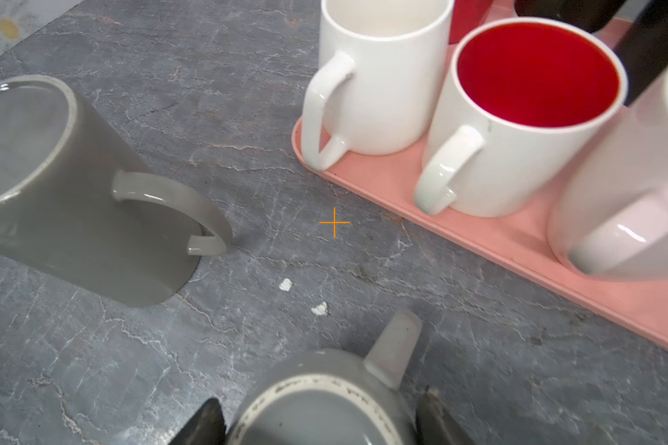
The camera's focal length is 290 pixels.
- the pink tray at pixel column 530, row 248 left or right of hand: right
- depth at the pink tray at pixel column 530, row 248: 200 mm
